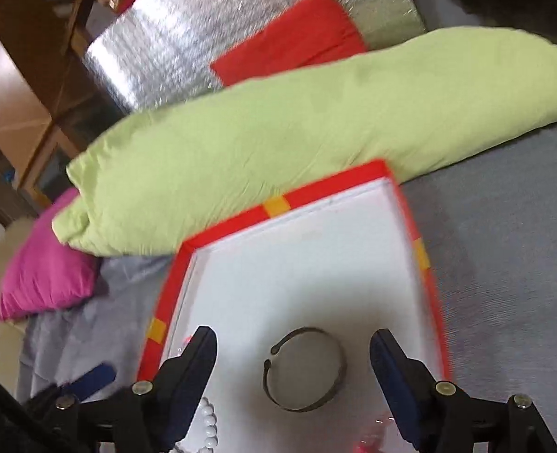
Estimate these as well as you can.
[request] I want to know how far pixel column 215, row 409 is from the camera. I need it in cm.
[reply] Approx. 18.7 cm
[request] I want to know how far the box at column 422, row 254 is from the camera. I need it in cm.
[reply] Approx. 15.8 cm
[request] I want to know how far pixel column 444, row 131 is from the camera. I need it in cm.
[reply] Approx. 22.0 cm
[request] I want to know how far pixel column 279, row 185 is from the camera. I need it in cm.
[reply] Approx. 29.7 cm
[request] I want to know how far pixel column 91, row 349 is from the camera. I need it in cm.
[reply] Approx. 38.5 cm
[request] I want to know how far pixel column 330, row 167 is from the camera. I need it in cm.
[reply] Approx. 27.5 cm
